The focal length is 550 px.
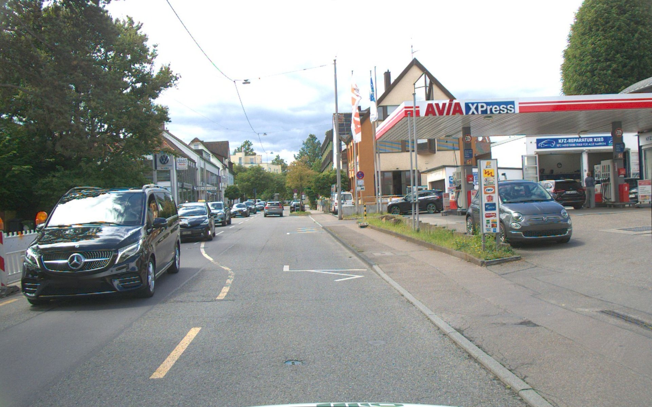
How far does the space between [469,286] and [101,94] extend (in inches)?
686

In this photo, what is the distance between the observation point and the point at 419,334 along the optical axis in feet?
21.4

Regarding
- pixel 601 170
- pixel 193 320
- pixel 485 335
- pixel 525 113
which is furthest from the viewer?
pixel 601 170

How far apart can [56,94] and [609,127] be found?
26412mm

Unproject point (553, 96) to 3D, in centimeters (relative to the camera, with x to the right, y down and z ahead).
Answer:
(897, -401, 2216)

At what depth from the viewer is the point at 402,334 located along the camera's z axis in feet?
21.3

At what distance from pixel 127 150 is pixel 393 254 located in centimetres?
2059

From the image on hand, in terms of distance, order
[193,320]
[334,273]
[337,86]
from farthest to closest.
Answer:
[337,86]
[334,273]
[193,320]

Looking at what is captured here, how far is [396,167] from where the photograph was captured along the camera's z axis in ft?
168

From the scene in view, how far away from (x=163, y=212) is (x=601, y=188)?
23325 millimetres

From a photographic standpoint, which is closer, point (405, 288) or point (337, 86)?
point (405, 288)

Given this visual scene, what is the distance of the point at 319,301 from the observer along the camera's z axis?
872 centimetres

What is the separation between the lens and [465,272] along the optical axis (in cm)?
1065

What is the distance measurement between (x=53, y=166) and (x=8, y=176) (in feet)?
24.6

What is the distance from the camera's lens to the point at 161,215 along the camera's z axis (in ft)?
35.2

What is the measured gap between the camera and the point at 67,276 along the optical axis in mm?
8348

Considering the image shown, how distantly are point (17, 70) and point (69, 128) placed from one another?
7768 millimetres

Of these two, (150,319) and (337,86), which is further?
(337,86)

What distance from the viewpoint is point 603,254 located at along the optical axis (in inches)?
439

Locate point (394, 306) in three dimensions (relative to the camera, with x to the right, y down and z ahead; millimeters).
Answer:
(945, 1520, 8205)

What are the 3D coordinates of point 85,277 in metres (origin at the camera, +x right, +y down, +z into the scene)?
(-3.78, 1.13, 8.43)

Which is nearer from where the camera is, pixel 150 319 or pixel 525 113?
pixel 150 319

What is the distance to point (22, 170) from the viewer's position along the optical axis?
88.1ft
